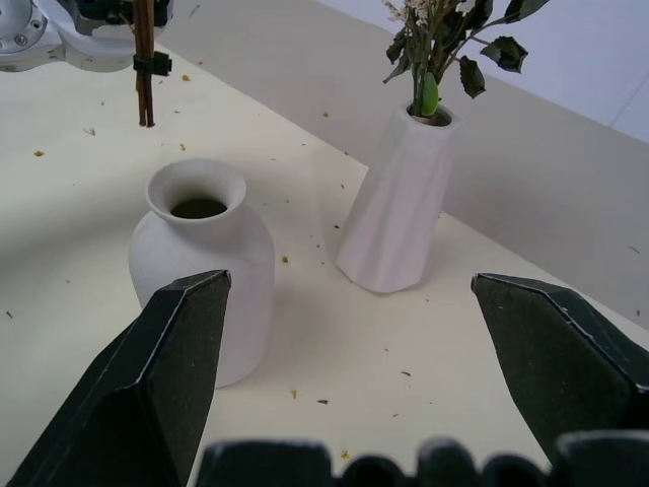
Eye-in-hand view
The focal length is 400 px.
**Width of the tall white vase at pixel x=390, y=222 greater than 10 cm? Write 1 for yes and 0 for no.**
0

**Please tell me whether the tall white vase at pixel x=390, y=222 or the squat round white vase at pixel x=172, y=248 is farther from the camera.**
the tall white vase

